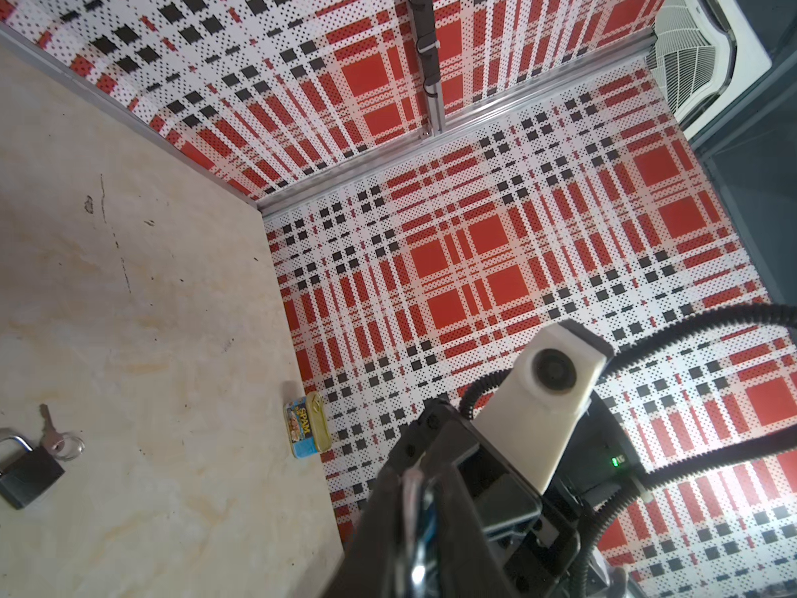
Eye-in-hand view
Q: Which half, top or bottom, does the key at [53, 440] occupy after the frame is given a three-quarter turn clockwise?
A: Bottom.
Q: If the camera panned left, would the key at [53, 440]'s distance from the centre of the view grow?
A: No.
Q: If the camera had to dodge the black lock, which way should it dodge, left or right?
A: Right.
